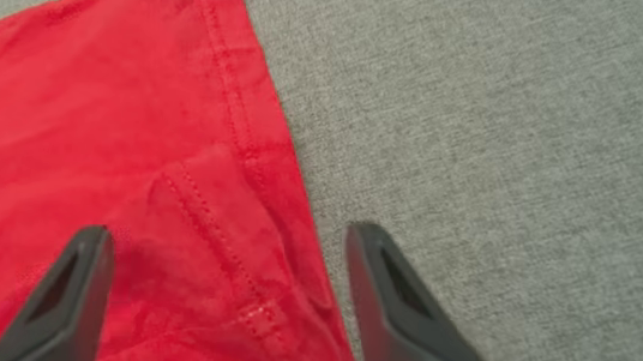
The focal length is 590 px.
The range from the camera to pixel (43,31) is 250 mm.
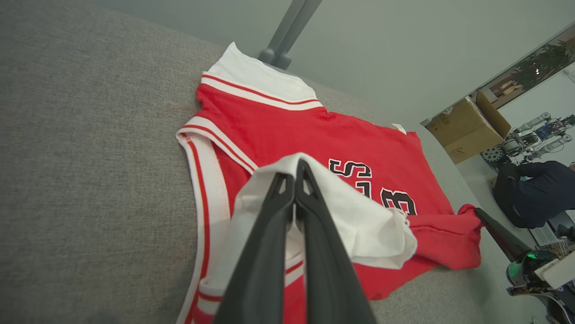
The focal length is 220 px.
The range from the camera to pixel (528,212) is 1460 mm.
